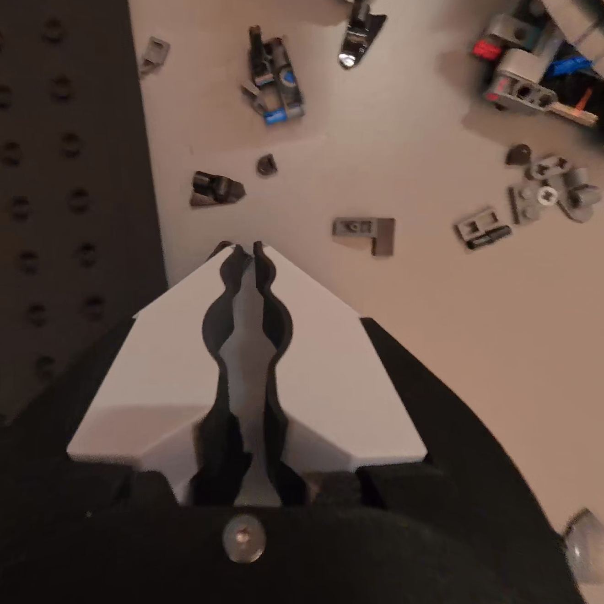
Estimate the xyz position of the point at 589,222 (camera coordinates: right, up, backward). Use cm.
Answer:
(11.6, 3.4, -17.0)

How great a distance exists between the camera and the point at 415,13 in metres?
0.15

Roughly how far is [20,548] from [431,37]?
201 mm

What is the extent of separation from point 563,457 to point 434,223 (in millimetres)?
116

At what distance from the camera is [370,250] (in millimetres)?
164

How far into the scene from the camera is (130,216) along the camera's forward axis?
140 millimetres

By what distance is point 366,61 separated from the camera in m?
0.15

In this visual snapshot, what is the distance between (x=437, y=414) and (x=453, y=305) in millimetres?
103

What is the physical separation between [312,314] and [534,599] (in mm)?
62

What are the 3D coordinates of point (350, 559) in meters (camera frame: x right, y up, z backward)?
(0.005, -0.033, -0.051)

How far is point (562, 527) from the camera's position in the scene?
18.5cm

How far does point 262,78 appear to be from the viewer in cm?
14.5

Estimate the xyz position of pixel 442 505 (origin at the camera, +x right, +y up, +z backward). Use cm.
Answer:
(2.1, -3.1, -6.3)

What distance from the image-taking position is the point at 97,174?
0.432ft

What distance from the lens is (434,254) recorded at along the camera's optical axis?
16.7 cm

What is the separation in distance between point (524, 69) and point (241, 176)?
4.41 inches

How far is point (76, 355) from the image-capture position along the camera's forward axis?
138mm

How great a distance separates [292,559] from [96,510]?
30 mm
